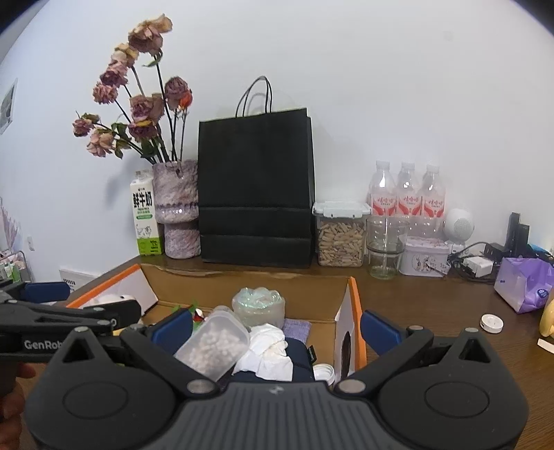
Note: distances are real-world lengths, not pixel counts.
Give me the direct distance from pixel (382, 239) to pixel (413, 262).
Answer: 8.1 centimeters
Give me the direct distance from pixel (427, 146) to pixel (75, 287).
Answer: 148.0 centimeters
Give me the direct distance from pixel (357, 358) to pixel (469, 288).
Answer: 38.1 centimeters
